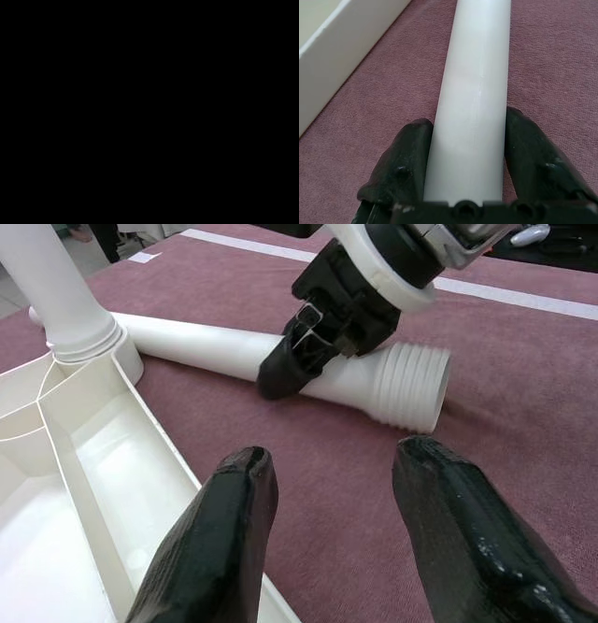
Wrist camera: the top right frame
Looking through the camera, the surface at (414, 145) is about 74 millimetres away.
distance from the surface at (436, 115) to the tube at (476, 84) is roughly 26 millimetres
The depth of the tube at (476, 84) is 89 millimetres.
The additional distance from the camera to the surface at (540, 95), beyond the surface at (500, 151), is 30 millimetres.
